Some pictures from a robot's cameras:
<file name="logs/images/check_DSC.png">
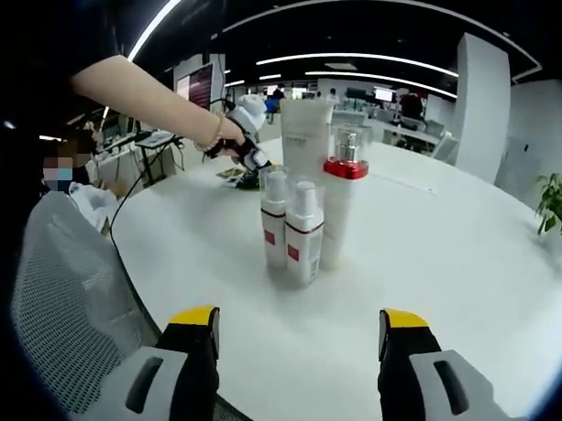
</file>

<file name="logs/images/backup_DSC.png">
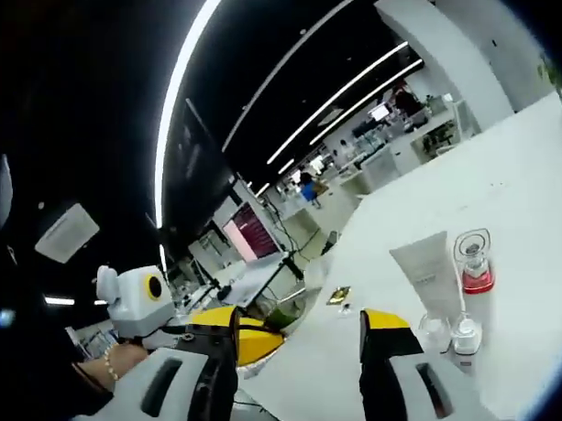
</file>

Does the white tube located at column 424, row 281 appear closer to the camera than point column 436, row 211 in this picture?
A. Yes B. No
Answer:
A
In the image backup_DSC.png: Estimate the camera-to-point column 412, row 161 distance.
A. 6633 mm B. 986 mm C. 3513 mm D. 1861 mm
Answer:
D
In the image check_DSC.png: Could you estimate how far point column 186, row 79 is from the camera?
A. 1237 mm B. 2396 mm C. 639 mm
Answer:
C
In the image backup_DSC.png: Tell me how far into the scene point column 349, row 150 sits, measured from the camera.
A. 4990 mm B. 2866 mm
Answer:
A
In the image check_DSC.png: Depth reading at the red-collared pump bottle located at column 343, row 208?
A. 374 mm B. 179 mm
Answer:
B
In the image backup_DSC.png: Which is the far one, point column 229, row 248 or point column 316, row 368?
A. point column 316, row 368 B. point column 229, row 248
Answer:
B
